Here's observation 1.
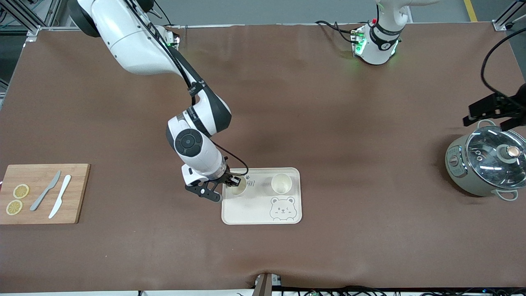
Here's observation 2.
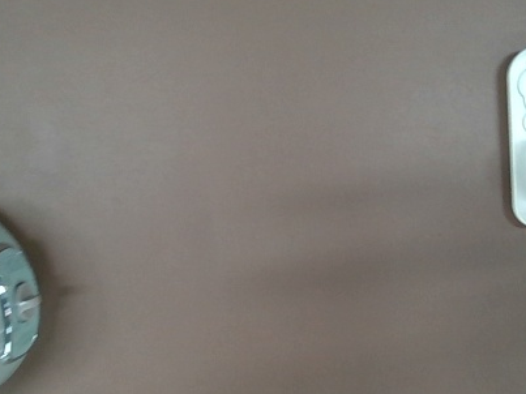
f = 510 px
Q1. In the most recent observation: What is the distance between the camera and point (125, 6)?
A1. 0.590 m

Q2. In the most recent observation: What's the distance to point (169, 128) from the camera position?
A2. 0.600 m

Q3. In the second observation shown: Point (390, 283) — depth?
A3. 0.637 m

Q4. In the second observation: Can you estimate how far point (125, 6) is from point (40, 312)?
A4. 0.355 m

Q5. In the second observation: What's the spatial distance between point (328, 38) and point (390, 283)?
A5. 0.309 m

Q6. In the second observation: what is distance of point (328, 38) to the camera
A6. 0.617 m

